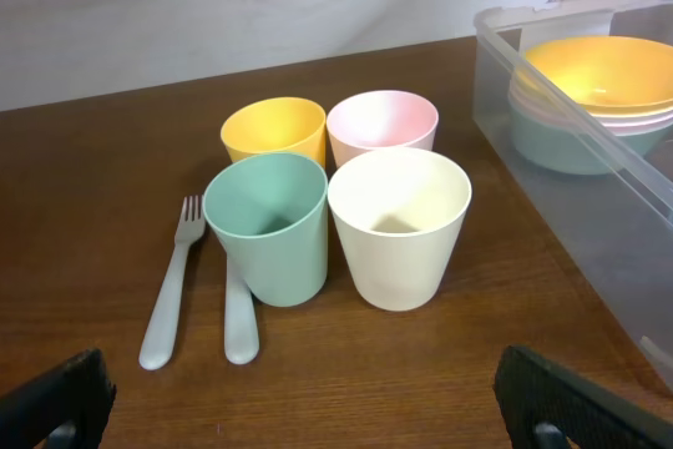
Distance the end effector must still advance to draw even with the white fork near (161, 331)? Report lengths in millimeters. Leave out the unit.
142
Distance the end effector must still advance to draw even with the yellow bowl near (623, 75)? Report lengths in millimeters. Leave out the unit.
293
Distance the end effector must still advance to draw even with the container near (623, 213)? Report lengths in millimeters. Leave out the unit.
122
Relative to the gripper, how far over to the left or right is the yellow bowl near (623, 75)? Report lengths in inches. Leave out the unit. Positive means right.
10.6
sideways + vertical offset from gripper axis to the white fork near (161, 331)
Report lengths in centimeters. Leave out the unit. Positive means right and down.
-9.8, 11.1
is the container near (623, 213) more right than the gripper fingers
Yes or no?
Yes.
